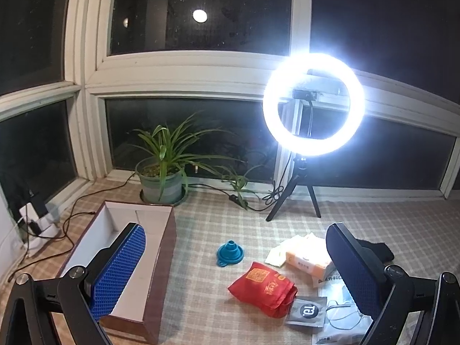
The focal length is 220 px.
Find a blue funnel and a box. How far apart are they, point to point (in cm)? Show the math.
Blue funnel: at (231, 254), depth ≈ 47.5 cm
Box: at (136, 316), depth ≈ 31.1 cm
Offset in the image plane ≈ 19.3 cm
Depth offset = 47.5 − 31.1 = 16.4 cm
Total distance = √(offset in the image plane² + depth offset²) = √(19.3² + 16.4²) = 25.3 cm
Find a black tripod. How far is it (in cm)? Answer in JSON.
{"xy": [299, 177], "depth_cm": 60.0}
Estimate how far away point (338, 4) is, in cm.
51.7
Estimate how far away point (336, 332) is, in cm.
27.9
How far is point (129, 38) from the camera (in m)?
0.578
